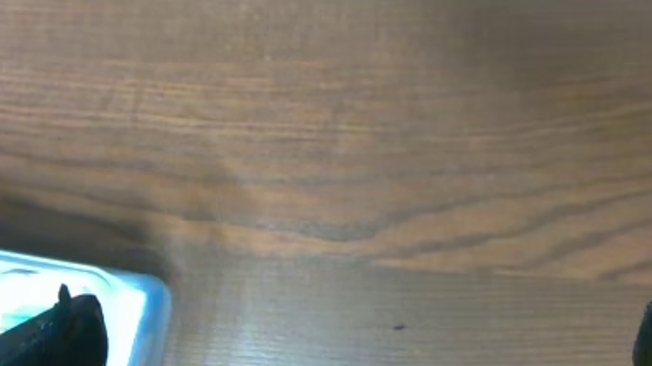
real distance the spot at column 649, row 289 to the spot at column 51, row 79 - 41.7 centimetres
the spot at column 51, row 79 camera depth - 38.5 centimetres
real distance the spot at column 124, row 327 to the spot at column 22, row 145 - 15.5 centimetres
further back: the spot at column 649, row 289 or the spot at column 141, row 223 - The spot at column 141, row 223
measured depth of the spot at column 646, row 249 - 31.6 centimetres
